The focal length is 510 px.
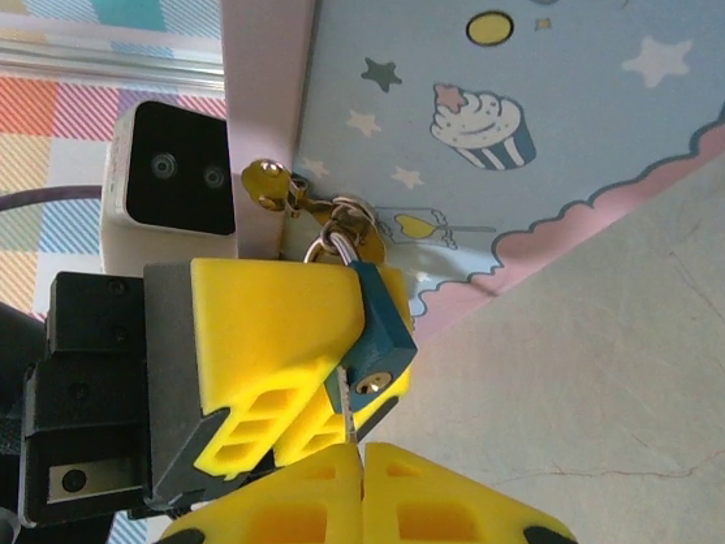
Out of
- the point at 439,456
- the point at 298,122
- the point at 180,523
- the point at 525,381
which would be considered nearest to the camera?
the point at 180,523

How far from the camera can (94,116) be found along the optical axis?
2.524 feet

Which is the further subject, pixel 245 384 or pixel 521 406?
pixel 521 406

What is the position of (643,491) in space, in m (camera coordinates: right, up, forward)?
(0.083, -0.065, 0.150)

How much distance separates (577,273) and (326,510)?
14.7 cm

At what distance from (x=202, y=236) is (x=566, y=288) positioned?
13.4cm

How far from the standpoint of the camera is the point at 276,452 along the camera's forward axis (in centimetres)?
13.6

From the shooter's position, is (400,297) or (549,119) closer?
(549,119)

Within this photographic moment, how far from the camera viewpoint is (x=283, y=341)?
0.340 ft

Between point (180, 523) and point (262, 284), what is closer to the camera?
point (180, 523)

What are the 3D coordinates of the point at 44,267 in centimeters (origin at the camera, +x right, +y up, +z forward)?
(-45.6, 0.7, 72.0)

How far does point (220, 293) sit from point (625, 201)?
0.078 m

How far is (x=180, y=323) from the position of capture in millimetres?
115

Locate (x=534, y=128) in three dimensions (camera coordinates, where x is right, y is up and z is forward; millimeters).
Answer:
(26, 22, 78)

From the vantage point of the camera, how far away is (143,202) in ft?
0.538

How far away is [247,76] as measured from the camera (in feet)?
0.301

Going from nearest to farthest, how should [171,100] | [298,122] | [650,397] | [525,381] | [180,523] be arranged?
[180,523] → [298,122] → [650,397] → [525,381] → [171,100]

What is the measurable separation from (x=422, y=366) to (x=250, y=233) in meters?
0.233

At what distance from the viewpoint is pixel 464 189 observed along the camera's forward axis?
0.097m

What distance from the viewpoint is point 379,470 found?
0.258 ft

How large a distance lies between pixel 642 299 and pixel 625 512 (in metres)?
0.065

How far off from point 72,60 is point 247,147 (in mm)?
816

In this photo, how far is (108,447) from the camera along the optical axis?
0.142 m
